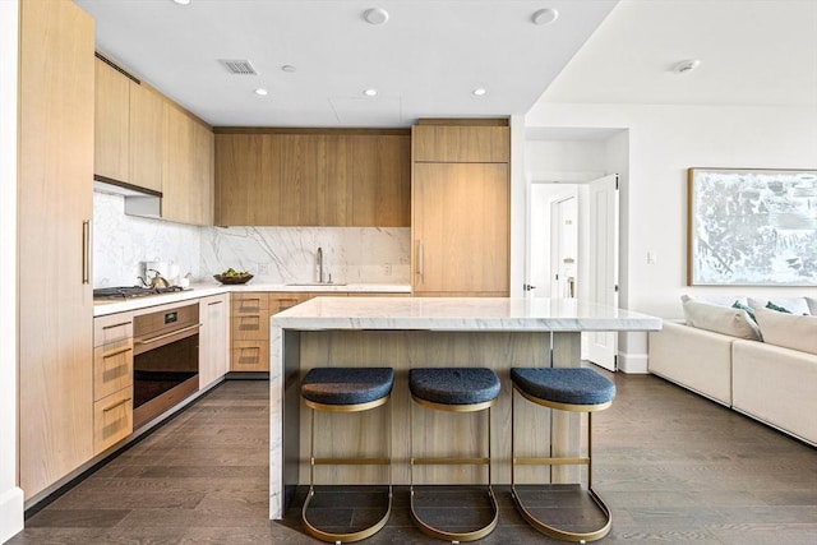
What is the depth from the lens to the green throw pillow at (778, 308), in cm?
371.1
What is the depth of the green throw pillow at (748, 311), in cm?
375.9
